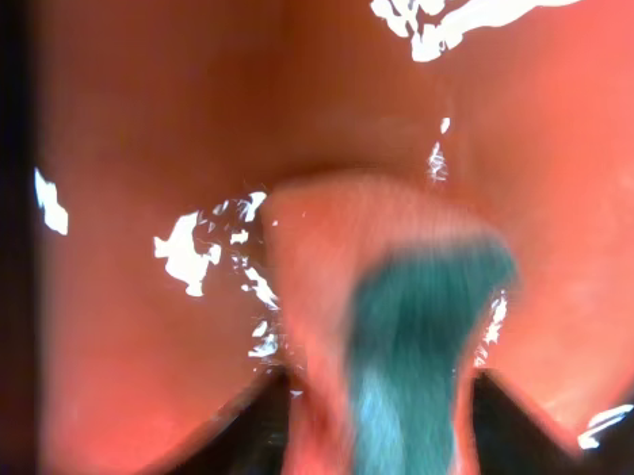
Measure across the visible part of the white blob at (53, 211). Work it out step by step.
Actual span ≈ 1.5 cm
Edge pixels: (37, 169), (62, 235)
Span in pixels = √((62 - 37)² + (235 - 169)²) = 71 px
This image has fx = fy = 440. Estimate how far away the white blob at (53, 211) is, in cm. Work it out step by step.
Distance from the camera = focal length × actual span / span in pixels = 440 × 1.5 / 71 = 9.3 cm
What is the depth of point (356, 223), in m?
0.090
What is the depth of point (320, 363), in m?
0.088
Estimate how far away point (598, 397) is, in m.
0.140
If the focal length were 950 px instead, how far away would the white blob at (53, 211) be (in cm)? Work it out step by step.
Distance from the camera = focal length × actual span / span in pixels = 950 × 1.5 / 71 = 20.1 cm
